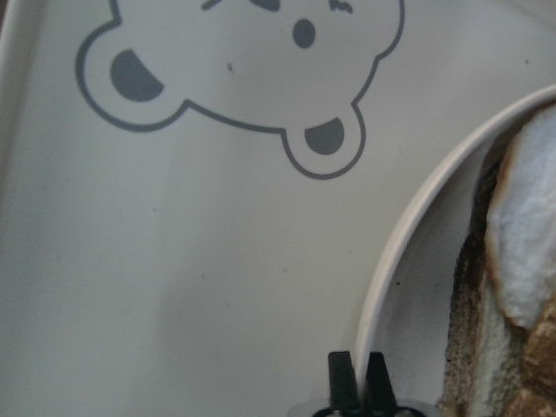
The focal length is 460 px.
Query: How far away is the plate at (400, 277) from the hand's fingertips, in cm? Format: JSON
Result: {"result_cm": 4.2}
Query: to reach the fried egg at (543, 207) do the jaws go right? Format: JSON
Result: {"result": true}
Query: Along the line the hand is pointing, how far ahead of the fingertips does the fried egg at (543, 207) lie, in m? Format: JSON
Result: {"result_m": 0.013}
